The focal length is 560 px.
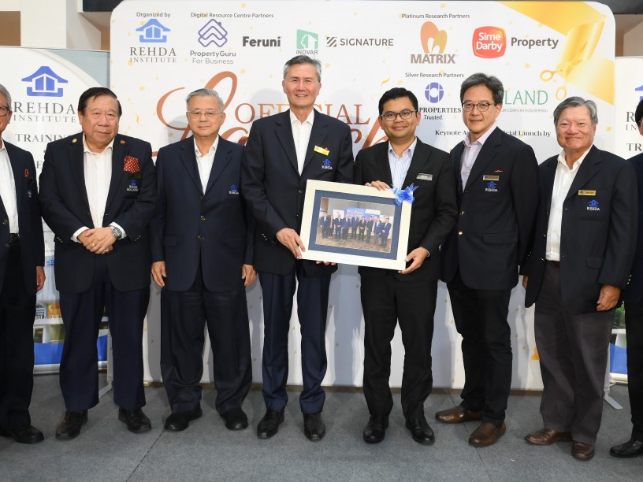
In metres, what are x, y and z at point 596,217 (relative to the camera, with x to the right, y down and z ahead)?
(1.38, -0.12, 2.80)

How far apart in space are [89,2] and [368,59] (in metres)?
2.92

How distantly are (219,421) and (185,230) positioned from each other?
1.17m

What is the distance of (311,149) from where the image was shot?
10.1 feet

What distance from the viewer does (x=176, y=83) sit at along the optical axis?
3.94m

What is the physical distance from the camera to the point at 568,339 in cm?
302

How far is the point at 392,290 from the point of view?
3045 mm

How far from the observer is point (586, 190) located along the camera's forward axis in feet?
9.26

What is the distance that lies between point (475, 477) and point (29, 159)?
9.49ft

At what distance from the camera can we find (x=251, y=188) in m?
3.08

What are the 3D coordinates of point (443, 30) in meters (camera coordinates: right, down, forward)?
(0.84, -1.46, 3.86)

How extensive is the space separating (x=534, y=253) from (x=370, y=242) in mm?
909

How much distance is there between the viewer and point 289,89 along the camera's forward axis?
308 centimetres

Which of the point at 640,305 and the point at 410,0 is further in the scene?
the point at 410,0

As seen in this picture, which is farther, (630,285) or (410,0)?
(410,0)

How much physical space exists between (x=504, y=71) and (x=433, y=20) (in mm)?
605

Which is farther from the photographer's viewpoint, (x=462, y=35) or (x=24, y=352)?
(x=462, y=35)

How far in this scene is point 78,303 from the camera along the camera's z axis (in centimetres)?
308

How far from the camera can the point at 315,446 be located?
304cm

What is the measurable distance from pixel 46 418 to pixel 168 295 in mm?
1104

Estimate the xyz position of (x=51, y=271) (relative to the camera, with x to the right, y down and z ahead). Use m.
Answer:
(-2.09, 0.23, 4.34)
